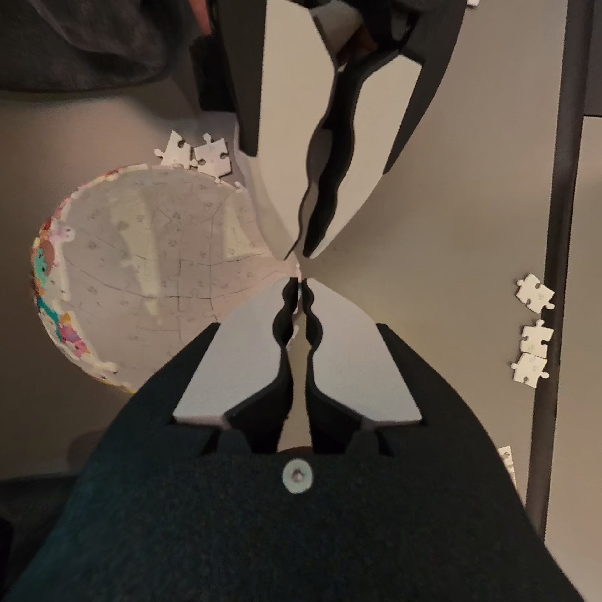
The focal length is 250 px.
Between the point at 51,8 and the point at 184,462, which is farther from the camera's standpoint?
the point at 51,8

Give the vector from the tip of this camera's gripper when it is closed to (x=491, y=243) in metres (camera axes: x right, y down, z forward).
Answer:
(0.176, -0.043, 0.090)

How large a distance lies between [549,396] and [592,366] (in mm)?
52

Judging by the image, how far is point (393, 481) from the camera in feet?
0.16

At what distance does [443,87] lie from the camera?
0.22 metres

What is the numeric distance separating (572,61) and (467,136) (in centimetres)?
11.5

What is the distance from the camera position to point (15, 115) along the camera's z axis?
198 millimetres

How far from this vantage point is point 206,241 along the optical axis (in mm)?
177

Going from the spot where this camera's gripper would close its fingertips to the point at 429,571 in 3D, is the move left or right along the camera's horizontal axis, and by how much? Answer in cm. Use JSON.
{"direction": "right", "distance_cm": 2.0}

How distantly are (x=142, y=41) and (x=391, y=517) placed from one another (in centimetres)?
29.3

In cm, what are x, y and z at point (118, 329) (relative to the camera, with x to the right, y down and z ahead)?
(-7.9, 1.2, 10.9)

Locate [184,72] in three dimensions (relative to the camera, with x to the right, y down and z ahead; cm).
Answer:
(-9.4, -18.5, 20.4)

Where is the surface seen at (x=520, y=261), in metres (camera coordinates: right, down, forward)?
(0.205, -0.037, 0.236)

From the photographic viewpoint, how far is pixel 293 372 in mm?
230

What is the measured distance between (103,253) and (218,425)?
94 mm

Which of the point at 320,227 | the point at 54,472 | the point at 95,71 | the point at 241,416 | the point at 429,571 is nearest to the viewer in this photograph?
the point at 429,571

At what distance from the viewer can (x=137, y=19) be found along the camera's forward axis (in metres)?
0.17

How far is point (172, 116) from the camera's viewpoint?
0.677 ft

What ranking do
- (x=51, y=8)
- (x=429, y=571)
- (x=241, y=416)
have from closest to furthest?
(x=429, y=571), (x=241, y=416), (x=51, y=8)

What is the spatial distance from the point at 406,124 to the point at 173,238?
0.14 metres

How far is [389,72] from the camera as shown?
9.6 centimetres

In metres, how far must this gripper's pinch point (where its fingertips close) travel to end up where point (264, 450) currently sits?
0.17

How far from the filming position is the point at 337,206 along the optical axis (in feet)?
0.40

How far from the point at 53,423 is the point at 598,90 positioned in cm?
56.5

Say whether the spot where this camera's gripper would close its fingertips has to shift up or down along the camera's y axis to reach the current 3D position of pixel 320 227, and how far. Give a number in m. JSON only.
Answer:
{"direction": "up", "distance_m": 0.028}

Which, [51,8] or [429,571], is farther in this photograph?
[51,8]
